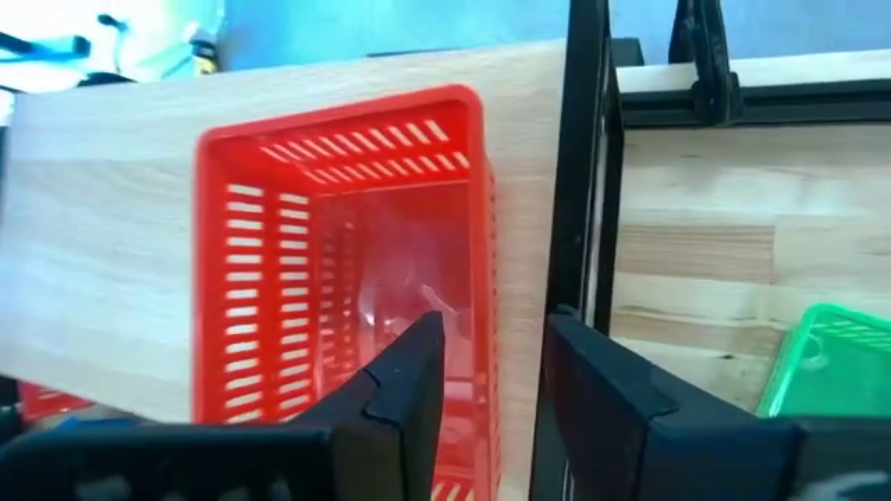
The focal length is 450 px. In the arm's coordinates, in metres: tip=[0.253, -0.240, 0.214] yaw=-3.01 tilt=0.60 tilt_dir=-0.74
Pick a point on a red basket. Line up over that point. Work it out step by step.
Red basket: pixel (344, 245)
Spot straight below the gripper: (556, 316)
Offset right in the picture ≈ -0.094 m
Offset up in the picture ≈ 0.031 m
Picture right, in the arm's axes = (cos(yaw), sin(yaw)) = (cos(-3.01), sin(-3.01)) = (-0.991, -0.131)
Picture up, in the arm's axes = (-sin(yaw), cos(yaw)) = (0.131, -0.991)
Move = offset right × picture right + offset up × picture up = -0.094 × (-0.991, -0.131) + 0.031 × (0.131, -0.991) = (0.097, -0.018) m
Target = tip + move = (0.253, -0.240) + (0.097, -0.018) = (0.350, -0.258) m
Distance to move = √(0.097² + (-0.018)²) = 0.099 m
Lined up before the move (within 0.02 m)? 0.099 ≥ 0.02, so no
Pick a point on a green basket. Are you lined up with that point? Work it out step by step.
Green basket: pixel (830, 377)
Spot straight below the gripper: (556, 316)
Offset right in the picture ≈ 0.130 m
Offset up in the picture ≈ -0.040 m
Picture right, in the arm's axes = (cos(yaw), sin(yaw)) = (cos(-3.01), sin(-3.01)) = (-0.991, -0.131)
Picture up, in the arm's axes = (-sin(yaw), cos(yaw)) = (0.131, -0.991)
Move = offset right × picture right + offset up × picture up = 0.130 × (-0.991, -0.131) + (-0.040) × (0.131, -0.991) = (-0.134, 0.023) m
Target = tip + move = (0.253, -0.240) + (-0.134, 0.023) = (0.119, -0.217) m
Distance to move = √((-0.134)² + 0.023²) = 0.136 m
Lined up (within 0.02 m)? 0.136 ≥ 0.02, so no
